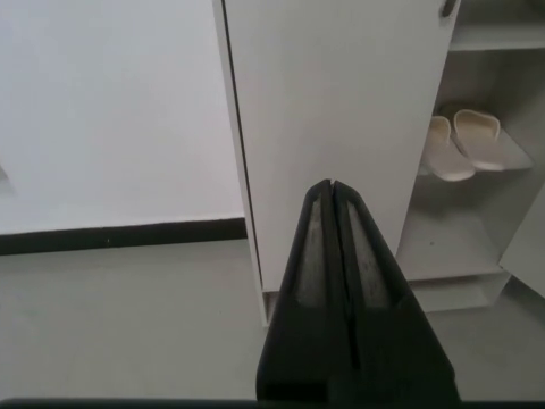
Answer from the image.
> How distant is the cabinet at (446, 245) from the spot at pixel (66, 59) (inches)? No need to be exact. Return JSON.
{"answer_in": 32}
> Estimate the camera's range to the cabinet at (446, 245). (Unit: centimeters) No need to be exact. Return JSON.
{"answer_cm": 75}
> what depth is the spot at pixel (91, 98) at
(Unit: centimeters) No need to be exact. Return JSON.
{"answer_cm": 72}
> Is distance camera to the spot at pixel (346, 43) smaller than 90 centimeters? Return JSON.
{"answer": true}
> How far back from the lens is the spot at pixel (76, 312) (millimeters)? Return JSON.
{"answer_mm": 852}
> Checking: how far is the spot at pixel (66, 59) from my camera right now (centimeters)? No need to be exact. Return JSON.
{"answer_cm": 67}
